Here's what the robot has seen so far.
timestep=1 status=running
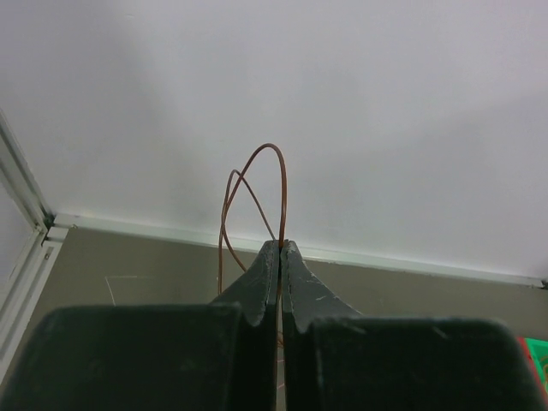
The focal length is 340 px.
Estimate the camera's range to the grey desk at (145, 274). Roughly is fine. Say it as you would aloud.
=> Sixty centimetres.
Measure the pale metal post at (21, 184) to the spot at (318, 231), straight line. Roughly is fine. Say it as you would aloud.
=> Fifty-three centimetres.
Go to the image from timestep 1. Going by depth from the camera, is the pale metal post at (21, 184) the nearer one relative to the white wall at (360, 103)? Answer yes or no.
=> No.
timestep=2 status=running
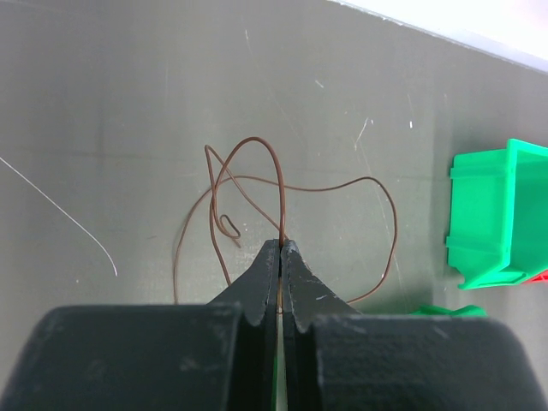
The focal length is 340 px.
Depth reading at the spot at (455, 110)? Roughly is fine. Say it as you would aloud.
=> Forty-four centimetres.
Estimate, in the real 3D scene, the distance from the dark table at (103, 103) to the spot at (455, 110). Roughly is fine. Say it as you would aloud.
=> Forty-two centimetres.
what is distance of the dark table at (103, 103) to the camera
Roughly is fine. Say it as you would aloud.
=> Twenty-six centimetres.
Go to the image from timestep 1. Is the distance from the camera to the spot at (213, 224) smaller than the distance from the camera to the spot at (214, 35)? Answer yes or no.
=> No.
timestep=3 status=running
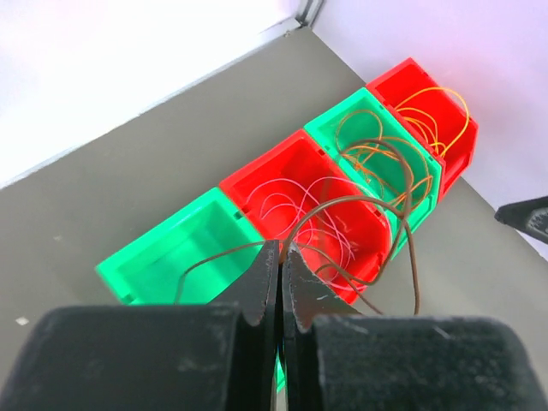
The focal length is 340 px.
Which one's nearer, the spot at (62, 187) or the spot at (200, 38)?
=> The spot at (62, 187).
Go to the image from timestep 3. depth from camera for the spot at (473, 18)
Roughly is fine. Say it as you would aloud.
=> Forty-four centimetres.
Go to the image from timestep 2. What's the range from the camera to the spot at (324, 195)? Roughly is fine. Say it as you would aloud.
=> Thirty-five centimetres.
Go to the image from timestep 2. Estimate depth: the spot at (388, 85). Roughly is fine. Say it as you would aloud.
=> Thirty-nine centimetres.
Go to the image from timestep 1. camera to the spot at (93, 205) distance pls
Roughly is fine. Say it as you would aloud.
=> Sixty-two centimetres.
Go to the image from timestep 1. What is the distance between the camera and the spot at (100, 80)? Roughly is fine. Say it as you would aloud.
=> Forty-one centimetres.
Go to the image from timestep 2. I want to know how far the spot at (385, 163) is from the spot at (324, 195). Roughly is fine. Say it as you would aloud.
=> Nine centimetres.
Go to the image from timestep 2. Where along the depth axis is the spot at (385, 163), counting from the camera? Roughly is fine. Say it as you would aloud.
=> Thirty-nine centimetres.
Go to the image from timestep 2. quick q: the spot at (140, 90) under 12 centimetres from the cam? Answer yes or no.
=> No.
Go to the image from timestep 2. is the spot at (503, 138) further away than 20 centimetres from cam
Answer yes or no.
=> Yes.
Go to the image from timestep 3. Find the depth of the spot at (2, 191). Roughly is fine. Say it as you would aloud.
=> Thirty-two centimetres.
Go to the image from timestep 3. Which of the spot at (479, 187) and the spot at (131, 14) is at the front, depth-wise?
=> The spot at (131, 14).
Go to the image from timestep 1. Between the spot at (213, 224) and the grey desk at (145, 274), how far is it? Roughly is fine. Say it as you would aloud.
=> Fifteen centimetres.
